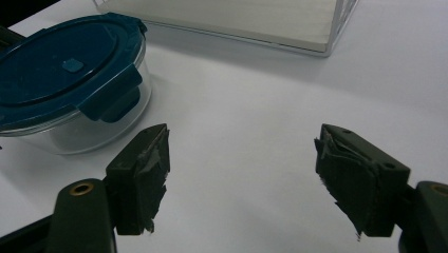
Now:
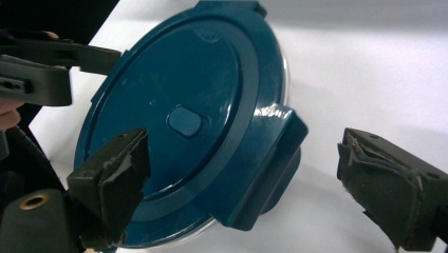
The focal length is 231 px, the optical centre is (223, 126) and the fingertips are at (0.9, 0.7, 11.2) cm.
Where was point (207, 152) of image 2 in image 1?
[80, 79]
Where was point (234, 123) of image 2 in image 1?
[103, 68]
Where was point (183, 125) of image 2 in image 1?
[71, 67]
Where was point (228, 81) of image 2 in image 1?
[107, 49]
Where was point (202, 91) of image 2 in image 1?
[90, 52]
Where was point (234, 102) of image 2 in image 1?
[106, 58]
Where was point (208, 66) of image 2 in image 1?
[98, 42]
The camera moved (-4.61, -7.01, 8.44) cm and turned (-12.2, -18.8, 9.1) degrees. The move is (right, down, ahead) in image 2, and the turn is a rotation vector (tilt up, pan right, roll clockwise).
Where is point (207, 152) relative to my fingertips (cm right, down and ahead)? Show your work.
Same point in image 1: (80, 79)
Lens distortion: small
Corrected for the turn = (80, 79) rotated by (12.2, 18.8, -9.1) degrees = (157, 51)
Disparity in y = 51 − 152 = -101 px
Pixels from centre = 51 − 126 = -75 px
Depth = (focal length × move down − pixels from centre × move ahead) / disparity = (231 × (-7.01) − (-75) × 8.44) / (-101) = (-1619.31 − (-633)) / (-101) = -986.31 / (-101) = 9.8 cm
Right of the camera = (x − centre x) × depth / focal length = (207 − 223) × 9.8 / 231 = -0.7 cm
Down from the camera = (y − centre y) × depth / focal length = (152 − 126) × 9.8 / 231 = 1.1 cm
From the fingertips = (right, down, depth) − fingertips = (-0.7, 1.1, 9.8) − (0.9, 0.7, 11.2) = (-1.6, 0.4, -1.4) cm
Between the fingers? yes
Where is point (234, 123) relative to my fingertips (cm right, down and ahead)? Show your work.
Same point in image 1: (103, 68)
Lens distortion: small
Corrected for the turn = (103, 68) rotated by (12.2, 18.8, -9.1) degrees = (172, 36)
Disparity in y = 36 − 123 = -87 px
Pixels from centre = 36 − 126 = -90 px
Depth = (focal length × move down − pixels from centre × move ahead) / disparity = (231 × (-7.01) − (-90) × 8.44) / (-87) = (-1619.31 − (-759.6)) / (-87) = -859.71 / (-87) = 9.9 cm
Right of the camera = (x − centre x) × depth / focal length = (234 − 223) × 9.9 / 231 = 0.5 cm
Down from the camera = (y − centre y) × depth / focal length = (123 − 126) × 9.9 / 231 = -0.1 cm
From the fingertips = (right, down, depth) − fingertips = (0.5, -0.1, 9.9) − (0.9, 0.7, 11.2) = (-0.4, -0.8, -1.3) cm
Between the fingers? maybe
